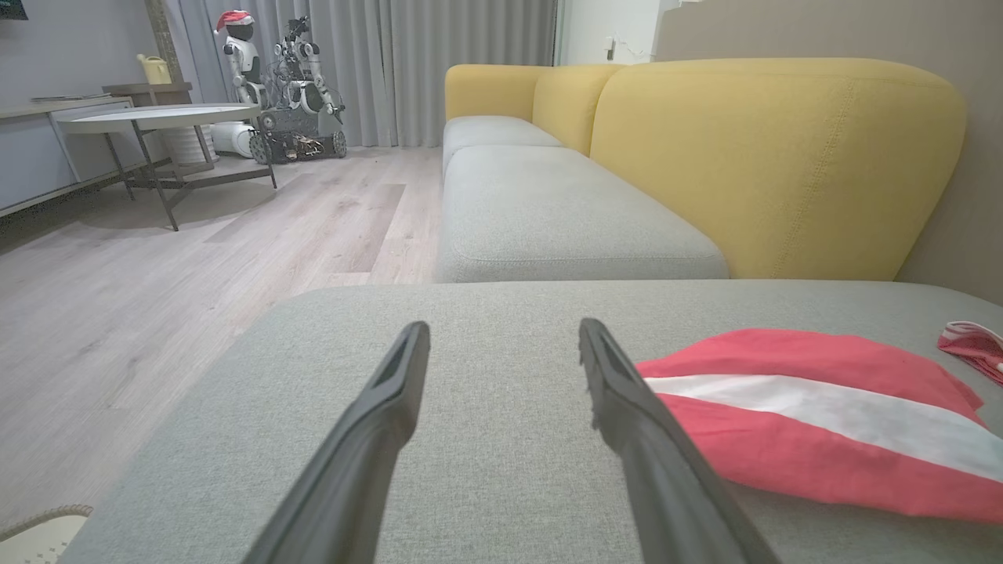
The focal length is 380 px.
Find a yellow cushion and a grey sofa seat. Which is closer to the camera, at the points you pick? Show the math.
Yellow cushion: at (795, 151), depth ≈ 63.3 cm
Grey sofa seat: at (548, 220), depth ≈ 76.5 cm
Compare the depths: 63.3 < 76.5
Answer: yellow cushion
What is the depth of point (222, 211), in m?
1.85
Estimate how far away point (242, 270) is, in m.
1.32
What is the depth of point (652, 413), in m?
0.07
